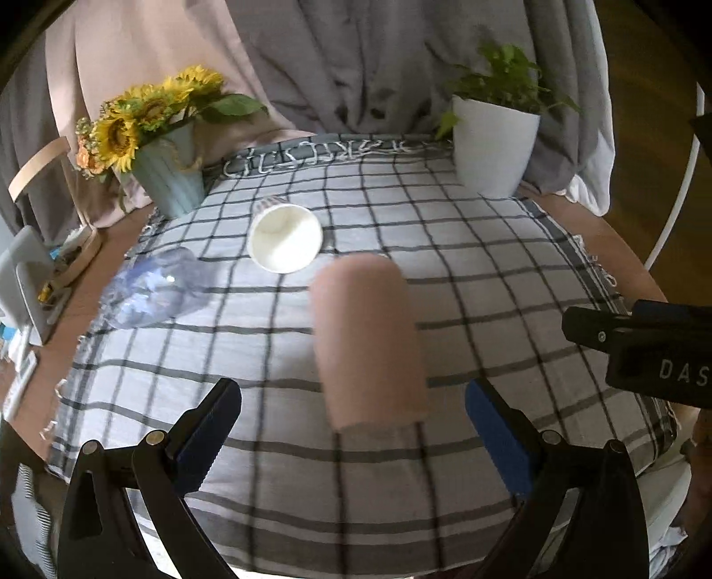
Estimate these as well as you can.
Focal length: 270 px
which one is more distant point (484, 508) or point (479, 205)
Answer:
Farther: point (479, 205)
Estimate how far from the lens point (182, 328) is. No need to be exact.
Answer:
Somewhere near 10 inches.
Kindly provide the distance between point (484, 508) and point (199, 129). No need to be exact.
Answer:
I get 27 inches.
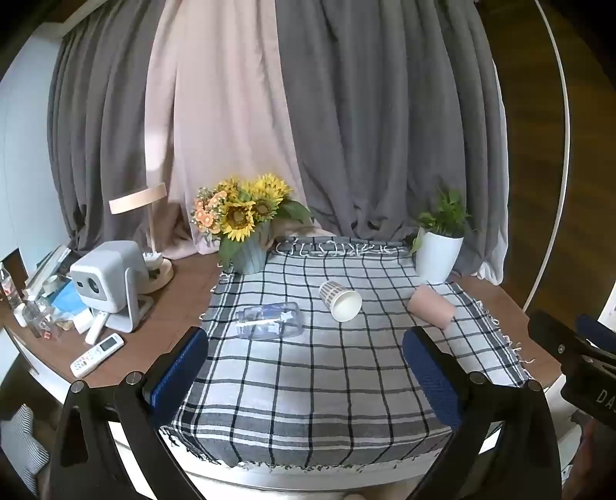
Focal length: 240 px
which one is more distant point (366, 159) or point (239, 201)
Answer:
Farther: point (366, 159)
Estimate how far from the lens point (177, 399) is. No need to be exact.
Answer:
Somewhere near 3 inches.
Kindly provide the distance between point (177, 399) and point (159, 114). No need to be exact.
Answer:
I get 32 inches.
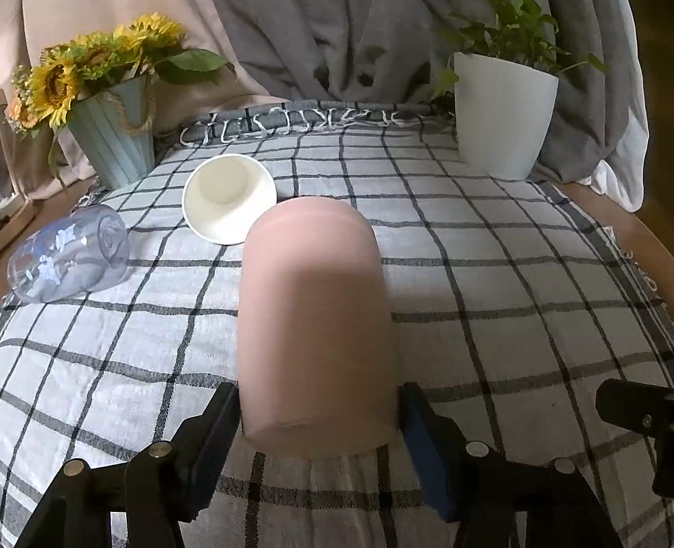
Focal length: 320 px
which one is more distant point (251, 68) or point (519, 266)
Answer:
Farther: point (251, 68)
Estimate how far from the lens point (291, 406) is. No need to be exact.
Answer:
Somewhere near 3 inches.
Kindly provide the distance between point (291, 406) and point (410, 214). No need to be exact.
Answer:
I get 9 inches.
